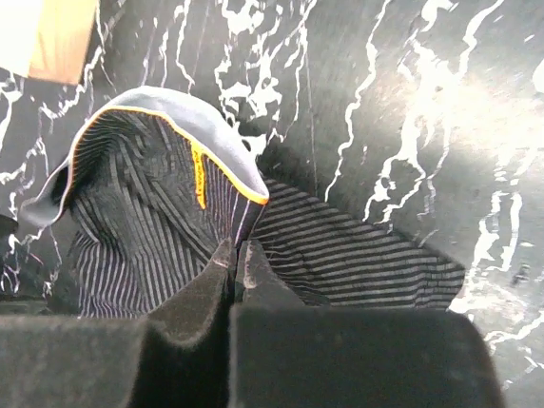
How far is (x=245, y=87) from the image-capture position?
27.6 centimetres

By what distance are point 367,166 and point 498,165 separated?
0.236 ft

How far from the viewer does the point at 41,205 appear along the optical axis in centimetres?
33.4

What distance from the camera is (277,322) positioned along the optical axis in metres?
0.03

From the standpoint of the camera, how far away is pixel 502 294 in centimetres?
24.0

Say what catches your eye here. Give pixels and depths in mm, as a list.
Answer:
- striped underwear (134,243): 311 mm

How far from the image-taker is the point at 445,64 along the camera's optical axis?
0.23 metres

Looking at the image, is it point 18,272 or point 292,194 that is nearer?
point 292,194

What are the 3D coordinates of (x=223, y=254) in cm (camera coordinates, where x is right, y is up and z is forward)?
(-1.5, -1.5, 12.6)

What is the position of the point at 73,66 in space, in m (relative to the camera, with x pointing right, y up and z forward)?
(-0.153, 0.106, 0.311)

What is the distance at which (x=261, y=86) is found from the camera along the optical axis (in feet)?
0.89

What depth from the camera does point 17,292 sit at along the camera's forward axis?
38.0 cm

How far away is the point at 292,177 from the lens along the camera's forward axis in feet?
0.90

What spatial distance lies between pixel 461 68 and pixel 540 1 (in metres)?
0.05

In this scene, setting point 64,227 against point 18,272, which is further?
point 18,272

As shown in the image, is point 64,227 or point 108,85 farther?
point 64,227

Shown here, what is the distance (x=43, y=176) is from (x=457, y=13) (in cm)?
33.5

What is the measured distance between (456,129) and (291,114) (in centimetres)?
9.9
